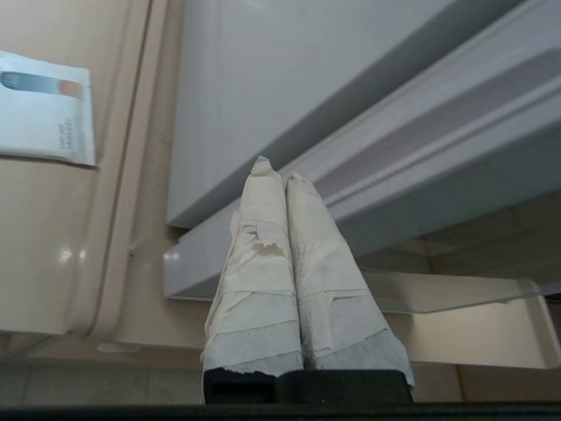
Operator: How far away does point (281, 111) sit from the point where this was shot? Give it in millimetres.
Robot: 237 millimetres
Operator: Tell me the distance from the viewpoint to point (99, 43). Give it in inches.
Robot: 14.1 inches
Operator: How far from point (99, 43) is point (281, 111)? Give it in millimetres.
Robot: 239 millimetres
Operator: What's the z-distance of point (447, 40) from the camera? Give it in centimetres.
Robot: 17.2 centimetres
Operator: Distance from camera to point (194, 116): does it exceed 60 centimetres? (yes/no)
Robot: no
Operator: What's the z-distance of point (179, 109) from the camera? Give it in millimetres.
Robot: 374 millimetres
